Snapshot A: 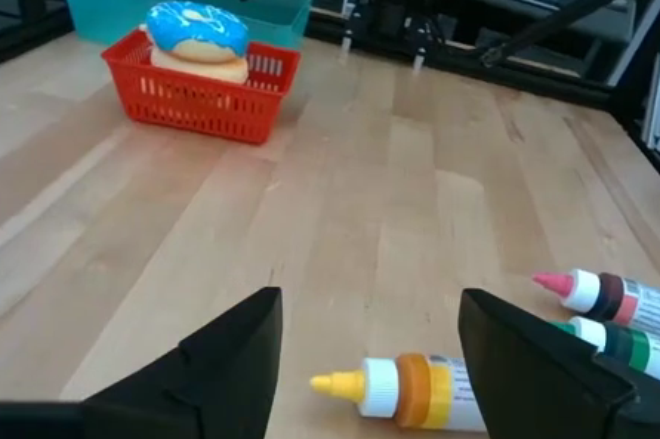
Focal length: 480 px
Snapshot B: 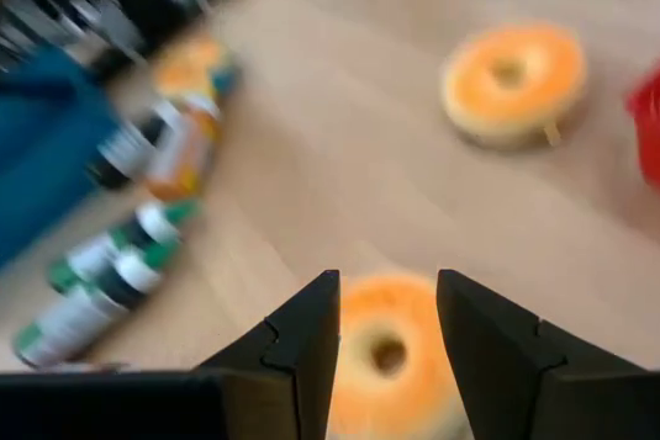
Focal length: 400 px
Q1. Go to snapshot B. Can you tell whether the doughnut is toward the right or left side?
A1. right

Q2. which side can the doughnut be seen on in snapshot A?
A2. left

